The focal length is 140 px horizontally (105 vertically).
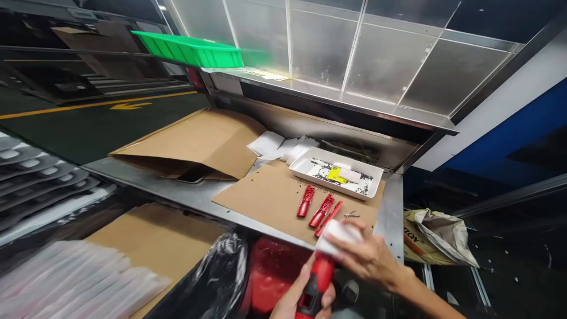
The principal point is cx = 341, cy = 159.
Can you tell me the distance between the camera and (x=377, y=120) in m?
0.618

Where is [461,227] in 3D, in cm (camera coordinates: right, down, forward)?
(70.3, 53.2, 84.6)

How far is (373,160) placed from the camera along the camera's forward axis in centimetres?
72.8

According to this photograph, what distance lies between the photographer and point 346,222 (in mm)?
254

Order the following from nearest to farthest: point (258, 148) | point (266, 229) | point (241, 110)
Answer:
point (266, 229), point (258, 148), point (241, 110)

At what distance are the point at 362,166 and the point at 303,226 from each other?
1.290 ft

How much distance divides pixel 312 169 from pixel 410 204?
1048mm

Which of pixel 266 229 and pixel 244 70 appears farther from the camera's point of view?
pixel 244 70

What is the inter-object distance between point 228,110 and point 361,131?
0.739m

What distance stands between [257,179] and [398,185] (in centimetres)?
65.4

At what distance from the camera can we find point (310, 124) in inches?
28.29

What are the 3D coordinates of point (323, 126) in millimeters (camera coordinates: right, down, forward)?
(-85, -208, 706)

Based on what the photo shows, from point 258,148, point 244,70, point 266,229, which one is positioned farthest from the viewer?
point 258,148

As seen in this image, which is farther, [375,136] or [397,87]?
[375,136]

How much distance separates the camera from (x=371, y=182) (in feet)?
2.262

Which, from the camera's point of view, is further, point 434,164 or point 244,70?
point 434,164

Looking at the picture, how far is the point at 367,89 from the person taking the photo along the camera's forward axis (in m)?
0.516

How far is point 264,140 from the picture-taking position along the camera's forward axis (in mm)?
744

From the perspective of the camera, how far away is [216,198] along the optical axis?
50.4cm

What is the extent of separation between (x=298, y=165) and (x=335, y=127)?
29.2 centimetres

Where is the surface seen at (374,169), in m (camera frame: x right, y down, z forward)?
(0.153, 0.067, 0.670)

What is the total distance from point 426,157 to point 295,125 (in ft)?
2.212

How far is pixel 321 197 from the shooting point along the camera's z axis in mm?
568
